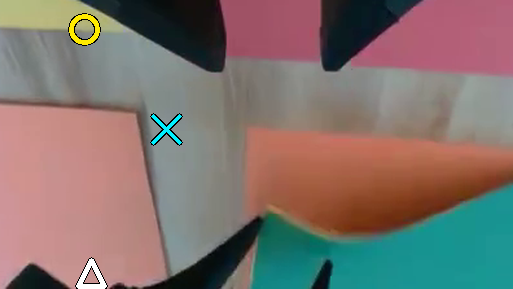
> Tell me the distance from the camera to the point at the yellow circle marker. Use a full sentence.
The depth of the point at the yellow circle marker is 21.4 cm.
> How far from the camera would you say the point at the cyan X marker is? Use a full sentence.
Looking through the camera, the point at the cyan X marker is about 25.2 cm away.
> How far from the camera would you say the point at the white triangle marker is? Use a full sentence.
The point at the white triangle marker appears at a camera distance of 34.8 cm.
